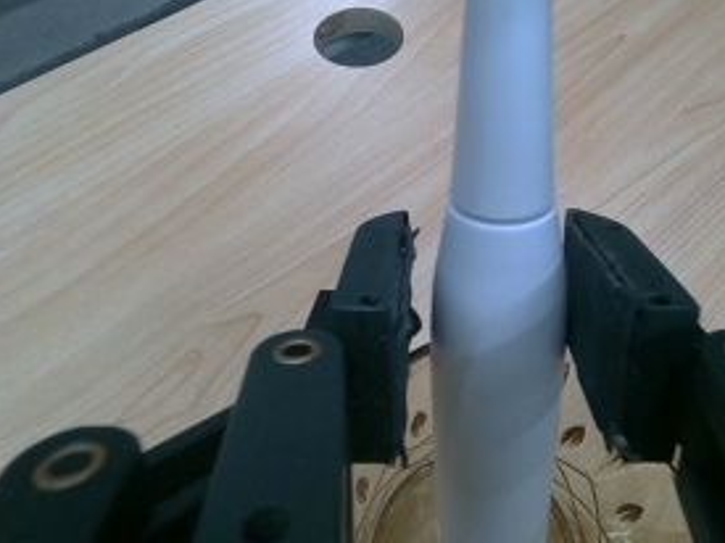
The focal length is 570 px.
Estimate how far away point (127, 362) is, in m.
0.21
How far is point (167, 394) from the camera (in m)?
0.21
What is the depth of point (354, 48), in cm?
32.5
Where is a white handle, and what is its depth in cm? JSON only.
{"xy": [499, 346], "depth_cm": 9.1}
